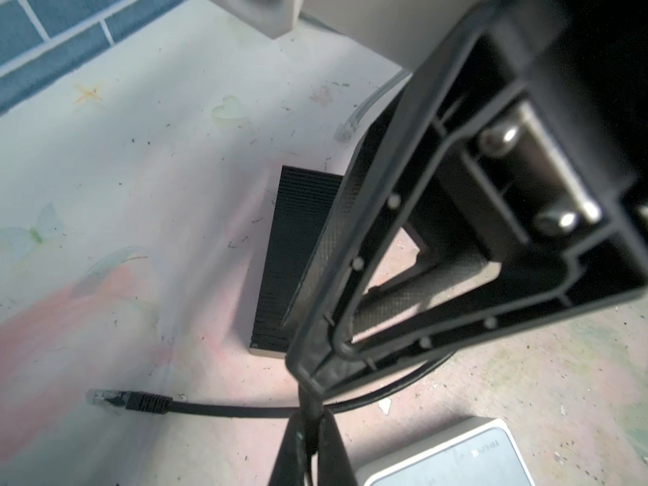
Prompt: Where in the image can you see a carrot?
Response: No carrot visible

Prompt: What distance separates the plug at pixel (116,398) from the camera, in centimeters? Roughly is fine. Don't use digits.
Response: Sixteen centimetres

